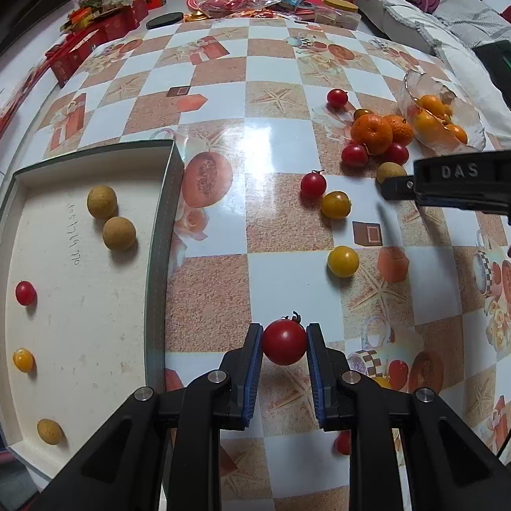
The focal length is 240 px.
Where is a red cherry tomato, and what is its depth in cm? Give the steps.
Location: (284, 341)
Endpoints: (275, 320), (295, 362)
Apparent span = √((295 − 275)² + (362 − 320)²) = 47 px
True span ≈ 2.2 cm
Depth = focal length × true span ÷ apparent span = 240 × 2.2 ÷ 47 = 11.2 cm
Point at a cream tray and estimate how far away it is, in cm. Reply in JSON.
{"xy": [82, 314], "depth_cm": 13.2}
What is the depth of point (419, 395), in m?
0.061
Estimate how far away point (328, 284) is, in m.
0.168
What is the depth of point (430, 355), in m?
0.167
